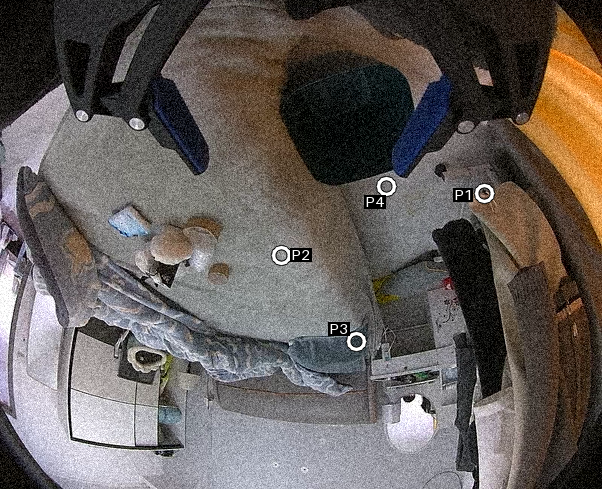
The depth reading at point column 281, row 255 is 41.5 centimetres.
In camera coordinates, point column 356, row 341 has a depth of 102.8 centimetres.
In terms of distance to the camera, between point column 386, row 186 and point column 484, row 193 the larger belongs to point column 386, row 186.
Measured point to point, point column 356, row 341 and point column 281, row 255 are 82.6 centimetres apart.
